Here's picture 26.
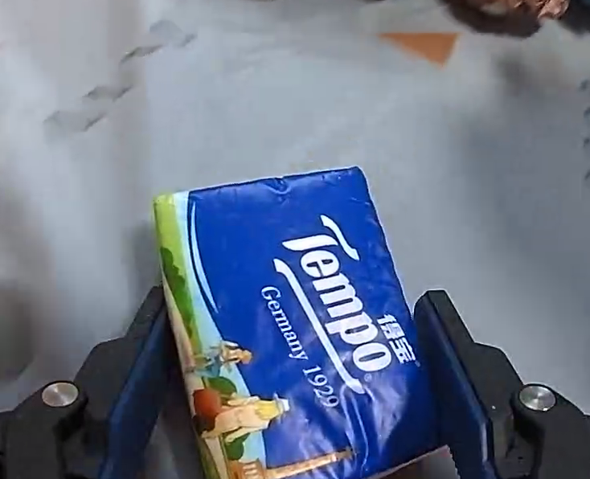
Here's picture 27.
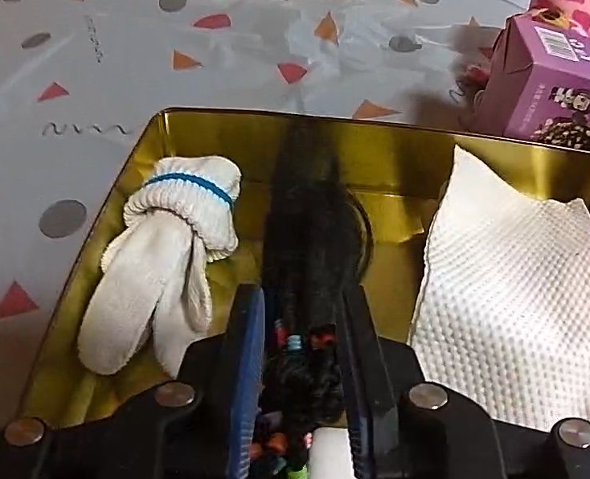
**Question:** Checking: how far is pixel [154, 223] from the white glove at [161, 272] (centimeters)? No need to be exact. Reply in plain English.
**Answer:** The real-world distance between pixel [154, 223] and the white glove at [161, 272] is approximately 3 centimetres.

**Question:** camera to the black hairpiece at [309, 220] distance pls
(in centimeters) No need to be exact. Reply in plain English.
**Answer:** From the lens, the black hairpiece at [309, 220] is about 24 centimetres away.

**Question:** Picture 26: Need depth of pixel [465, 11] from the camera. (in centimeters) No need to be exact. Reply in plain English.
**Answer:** The depth at pixel [465, 11] is 20 centimetres.

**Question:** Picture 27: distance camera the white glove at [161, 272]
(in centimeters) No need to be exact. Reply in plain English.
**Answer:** The white glove at [161, 272] lies at roughly 21 centimetres from the camera.

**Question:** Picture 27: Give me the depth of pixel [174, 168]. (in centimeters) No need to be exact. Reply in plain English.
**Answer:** From where the picture was taken, pixel [174, 168] is about 25 centimetres away.

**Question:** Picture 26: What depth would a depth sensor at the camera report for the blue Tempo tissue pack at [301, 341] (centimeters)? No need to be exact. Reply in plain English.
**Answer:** By my estimate, the blue Tempo tissue pack at [301, 341] is 10 centimetres from the camera.

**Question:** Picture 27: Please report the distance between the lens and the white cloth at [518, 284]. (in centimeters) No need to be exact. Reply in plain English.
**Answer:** The depth of the white cloth at [518, 284] is 22 centimetres.

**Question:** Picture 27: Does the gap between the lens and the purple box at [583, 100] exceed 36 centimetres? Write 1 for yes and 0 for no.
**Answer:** 0

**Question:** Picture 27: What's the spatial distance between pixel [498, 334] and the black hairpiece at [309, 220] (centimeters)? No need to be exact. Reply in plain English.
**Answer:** The actual distance between pixel [498, 334] and the black hairpiece at [309, 220] is close to 10 centimetres.

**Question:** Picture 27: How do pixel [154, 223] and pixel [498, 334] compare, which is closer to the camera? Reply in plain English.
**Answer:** Between pixel [154, 223] and pixel [498, 334], the lens is nearest to pixel [498, 334].

